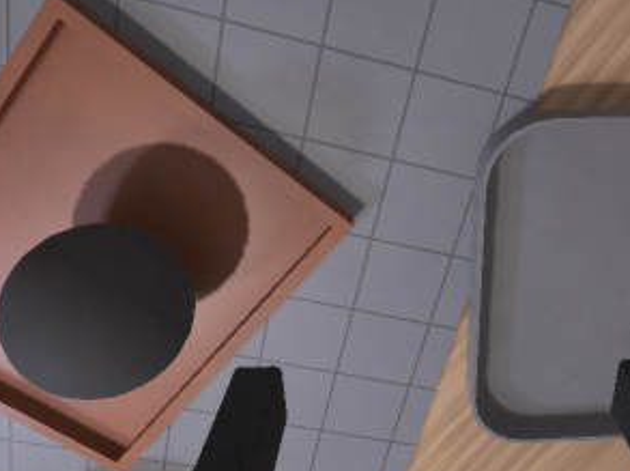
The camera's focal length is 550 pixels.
Which has more distance from the camera: the tray at column 618, row 259 or the ball at column 95, row 310? Answer: the tray
How far into the scene is pixel column 525, row 439, counting from the camera, in cm? Answer: Depth: 26.9 cm.
How far away from the viewer does pixel column 581, row 130 sit, in cm? Answer: About 21.5 cm from the camera.
Would you say pixel column 319, row 364 or pixel column 7, row 465 is farther from the camera? Answer: Pixel column 7, row 465 lies farther out.
Report the depth value at pixel column 211, row 259. [cm] Answer: Maybe 25.7 cm.
I'd like the distance from the camera to pixel column 422, row 241. [cm] Answer: It's 24.7 cm away.
